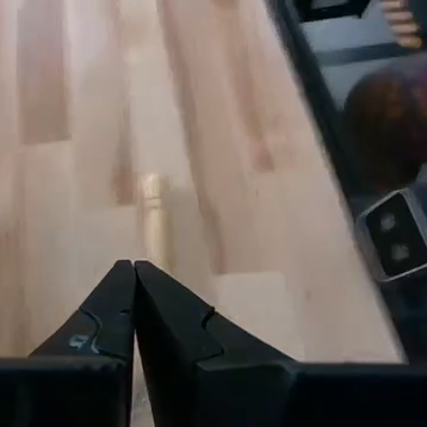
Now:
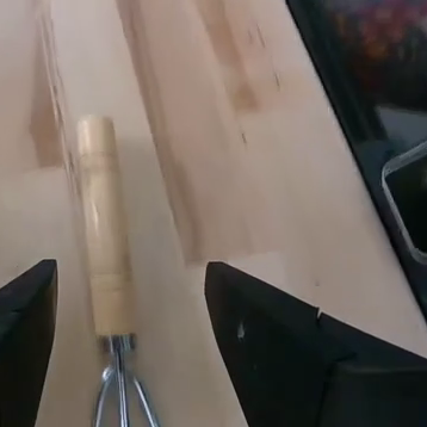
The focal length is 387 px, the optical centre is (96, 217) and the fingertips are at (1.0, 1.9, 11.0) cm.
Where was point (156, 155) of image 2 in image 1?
[197, 201]
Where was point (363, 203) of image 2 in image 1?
[349, 240]
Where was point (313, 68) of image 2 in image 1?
[319, 141]
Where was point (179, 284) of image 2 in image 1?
[207, 290]
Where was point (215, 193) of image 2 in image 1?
[237, 229]
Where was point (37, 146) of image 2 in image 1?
[118, 191]
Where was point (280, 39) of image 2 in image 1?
[295, 123]
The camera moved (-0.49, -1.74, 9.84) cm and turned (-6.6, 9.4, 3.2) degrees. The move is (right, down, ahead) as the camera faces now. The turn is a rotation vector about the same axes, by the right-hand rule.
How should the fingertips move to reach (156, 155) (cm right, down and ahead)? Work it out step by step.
Match in image 1: (197, 201)
Lens distortion: small
Corrected for the turn = (197, 201) rotated by (6.6, -9.4, -3.2) degrees = (130, 153)
Shift in x = 130 - 156 = -26 px
Pixels from centre = 130 - 96 = 34 px
Depth = (focal length × move right - pixels from centre × move ahead) / shift = (387 × (-0.49) - 34 × 9.84) / (-26) = (-189.63 - 334.56) / (-26) = -524.19 / (-26) = 20.2 cm
Right of the camera = (x - centre x) × depth / focal length = (156 - 96) × 20.2 / 387 = 3.1 cm
Down from the camera = (y - centre y) × depth / focal length = (155 - 217) × 20.2 / 387 = -3.2 cm
From the fingertips = (right, down, depth) - fingertips = (3.1, -3.2, 20.2) - (1.0, 1.9, 11.0) = (2.1, -5.1, 9.2) cm
Between the fingers? no
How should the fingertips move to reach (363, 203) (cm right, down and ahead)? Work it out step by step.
Match in image 1: (349, 240)
Lens distortion: small
Corrected for the turn = (349, 240) rotated by (6.6, -9.4, -3.2) degrees = (266, 184)
Shift in x = 266 - 363 = -97 px
Pixels from centre = 266 - 96 = 170 px
Depth = (focal length × move right - pixels from centre × move ahead) / shift = (387 × (-0.49) - 170 × 9.84) / (-97) = (-189.63 - 1672.8) / (-97) = -1862.43 / (-97) = 19.2 cm
Right of the camera ≈ 13.4 cm
Down from the camera ≈ -0.7 cm
From the fingertips = (right, down, depth) - fingertips = (13.4, -0.7, 19.2) - (1.0, 1.9, 11.0) = (12.4, -2.6, 8.2) cm
Between the fingers? no
